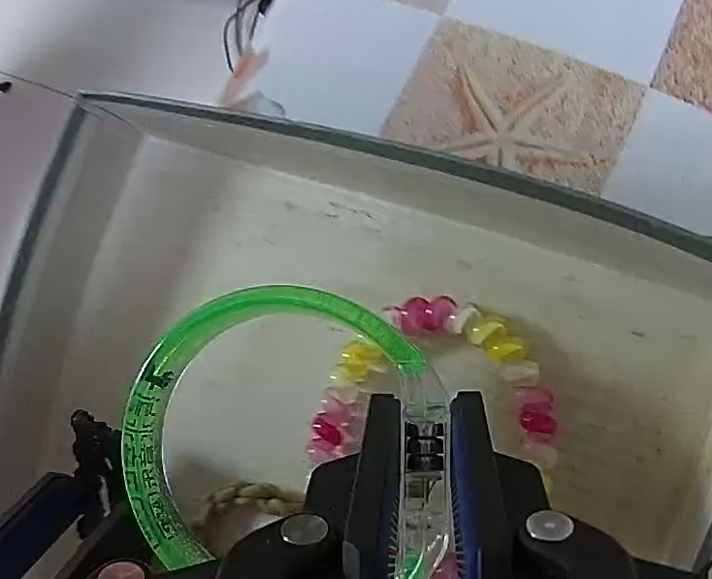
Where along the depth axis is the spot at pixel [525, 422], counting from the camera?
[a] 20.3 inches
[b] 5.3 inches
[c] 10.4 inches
[b] 5.3 inches

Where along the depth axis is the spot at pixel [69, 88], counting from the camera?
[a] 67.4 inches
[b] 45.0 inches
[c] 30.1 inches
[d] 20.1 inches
[b] 45.0 inches

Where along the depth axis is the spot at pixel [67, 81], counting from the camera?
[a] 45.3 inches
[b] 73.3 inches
[a] 45.3 inches

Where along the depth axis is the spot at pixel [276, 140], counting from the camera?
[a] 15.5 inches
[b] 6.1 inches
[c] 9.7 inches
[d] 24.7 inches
[b] 6.1 inches

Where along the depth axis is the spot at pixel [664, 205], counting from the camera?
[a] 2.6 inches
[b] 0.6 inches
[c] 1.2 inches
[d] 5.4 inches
[d] 5.4 inches

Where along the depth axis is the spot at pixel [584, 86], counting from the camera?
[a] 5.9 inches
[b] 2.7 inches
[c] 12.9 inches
[a] 5.9 inches

